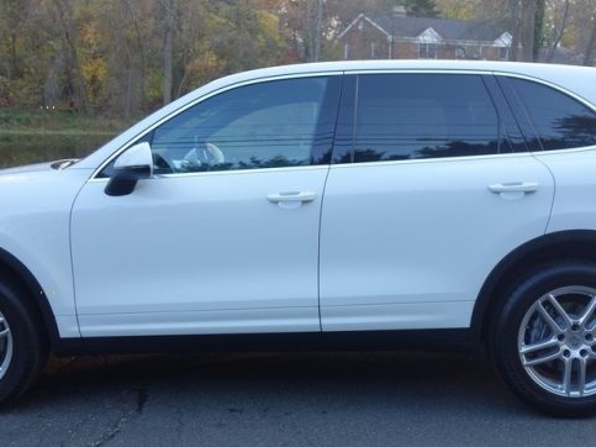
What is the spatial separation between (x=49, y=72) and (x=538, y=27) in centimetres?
1692

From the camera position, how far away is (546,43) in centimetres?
4466

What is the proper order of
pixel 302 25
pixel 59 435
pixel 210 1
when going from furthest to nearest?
1. pixel 302 25
2. pixel 210 1
3. pixel 59 435

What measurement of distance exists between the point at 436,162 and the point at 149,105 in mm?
38937

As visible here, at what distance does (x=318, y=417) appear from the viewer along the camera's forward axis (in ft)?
15.5

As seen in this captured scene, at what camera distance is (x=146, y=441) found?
14.4 feet

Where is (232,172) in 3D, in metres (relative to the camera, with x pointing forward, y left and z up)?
(4.71, 0.35, 0.28)

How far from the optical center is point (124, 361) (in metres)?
5.86

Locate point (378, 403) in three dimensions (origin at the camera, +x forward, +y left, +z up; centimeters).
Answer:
(495, -46, -102)

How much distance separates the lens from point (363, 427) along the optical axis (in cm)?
457

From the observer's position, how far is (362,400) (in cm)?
499

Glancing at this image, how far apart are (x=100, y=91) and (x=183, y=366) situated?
36079 mm

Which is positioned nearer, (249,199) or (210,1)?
(249,199)

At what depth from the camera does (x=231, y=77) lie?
16.1ft

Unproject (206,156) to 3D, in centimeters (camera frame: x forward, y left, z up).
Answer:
(478, 50, 37)

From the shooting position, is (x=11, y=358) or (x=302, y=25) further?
(x=302, y=25)

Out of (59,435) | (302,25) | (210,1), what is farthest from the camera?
(302,25)

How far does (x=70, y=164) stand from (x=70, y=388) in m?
1.36

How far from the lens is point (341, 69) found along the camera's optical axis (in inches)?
193

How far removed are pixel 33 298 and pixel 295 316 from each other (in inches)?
57.2

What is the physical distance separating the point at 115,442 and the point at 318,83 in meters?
2.21

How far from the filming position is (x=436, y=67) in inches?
193

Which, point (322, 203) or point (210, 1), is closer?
point (322, 203)
